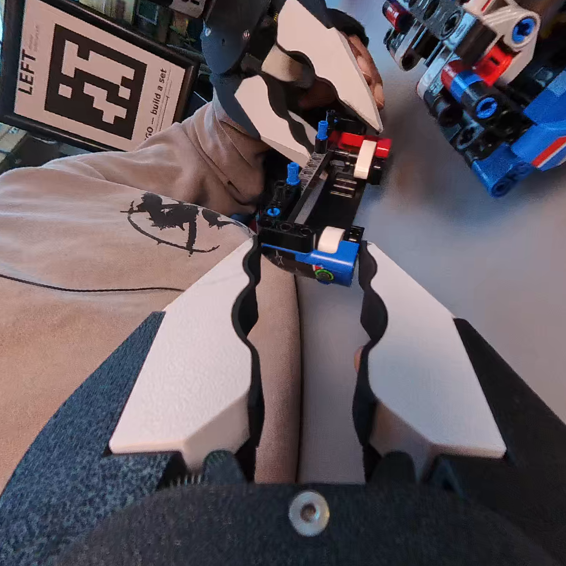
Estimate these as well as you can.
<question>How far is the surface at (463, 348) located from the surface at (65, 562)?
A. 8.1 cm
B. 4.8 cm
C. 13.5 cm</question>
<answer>A</answer>
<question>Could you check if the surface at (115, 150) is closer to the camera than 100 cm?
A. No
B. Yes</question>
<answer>B</answer>
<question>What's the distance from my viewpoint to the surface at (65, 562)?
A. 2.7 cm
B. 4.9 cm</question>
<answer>B</answer>
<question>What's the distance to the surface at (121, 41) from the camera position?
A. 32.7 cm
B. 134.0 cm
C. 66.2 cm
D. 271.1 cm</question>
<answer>C</answer>
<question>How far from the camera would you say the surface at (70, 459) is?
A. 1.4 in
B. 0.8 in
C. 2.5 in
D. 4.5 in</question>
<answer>C</answer>
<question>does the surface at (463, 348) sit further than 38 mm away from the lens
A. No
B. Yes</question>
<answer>B</answer>
